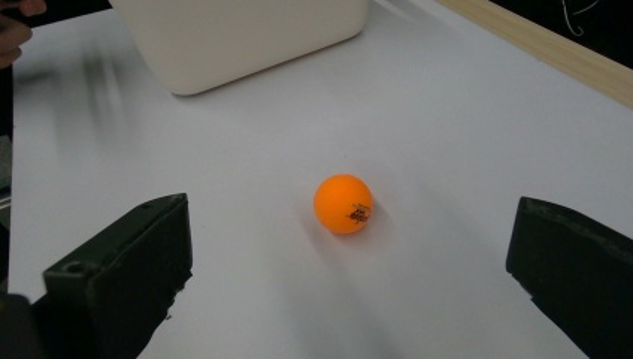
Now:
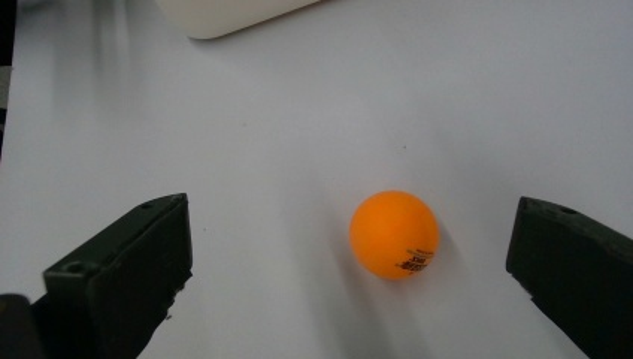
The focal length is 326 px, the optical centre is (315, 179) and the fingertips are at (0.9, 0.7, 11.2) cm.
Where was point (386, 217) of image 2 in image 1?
[335, 188]
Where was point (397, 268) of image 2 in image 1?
[347, 218]
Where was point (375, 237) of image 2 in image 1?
[328, 202]
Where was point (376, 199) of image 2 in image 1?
[327, 181]
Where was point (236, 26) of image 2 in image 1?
[213, 84]
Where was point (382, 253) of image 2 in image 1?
[335, 210]
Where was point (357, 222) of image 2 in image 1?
[317, 198]
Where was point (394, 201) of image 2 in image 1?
[340, 178]
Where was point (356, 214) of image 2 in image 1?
[316, 194]
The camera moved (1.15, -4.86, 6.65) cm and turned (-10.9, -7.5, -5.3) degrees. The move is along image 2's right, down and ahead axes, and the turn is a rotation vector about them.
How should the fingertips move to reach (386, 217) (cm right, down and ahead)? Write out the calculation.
Match in image 1: (335, 188)
Lens distortion: small
Without the rotation = (335, 188) rotated by (10.9, 7.5, 5.3) degrees = (381, 129)
Disparity in y = 129 - 217 = -88 px
Pixels from centre = 129 - 179 = -50 px
Depth = (focal length * move down - pixels from centre * move ahead) / disparity = (326 * (-4.86) - (-50) * 6.65) / (-88) = (-1584.36 - (-332.5)) / (-88) = -1251.86 / (-88) = 14.2 cm
Right of the camera = (x - centre x) * depth / focal length = (386 - 315) * 14.2 / 326 = 3.1 cm
Down from the camera = (y - centre y) * depth / focal length = (217 - 179) * 14.2 / 326 = 1.7 cm
Offset = (right, down, depth) - fingertips = (3.1, 1.7, 14.2) - (0.9, 0.7, 11.2) = (2.2, 1.0, 3.0) cm
Would closing now pinch that exact spot? no
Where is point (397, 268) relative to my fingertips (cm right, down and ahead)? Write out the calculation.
Match in image 1: (347, 218)
Lens distortion: small
Without the rotation = (347, 218) rotated by (10.9, 7.5, 5.3) degrees = (390, 161)
Disparity in y = 161 - 268 = -107 px
Pixels from centre = 161 - 179 = -18 px
Depth = (focal length * move down - pixels from centre * move ahead) / disparity = (326 * (-4.86) - (-18) * 6.65) / (-107) = (-1584.36 - (-119.7)) / (-107) = -1464.66 / (-107) = 13.7 cm
Right of the camera = (x - centre x) * depth / focal length = (397 - 315) * 13.7 / 326 = 3.4 cm
Down from the camera = (y - centre y) * depth / focal length = (268 - 179) * 13.7 / 326 = 3.7 cm
Offset = (right, down, depth) - fingertips = (3.4, 3.7, 13.7) - (0.9, 0.7, 11.2) = (2.5, 3.0, 2.5) cm
Would closing now pinch that exact spot? no
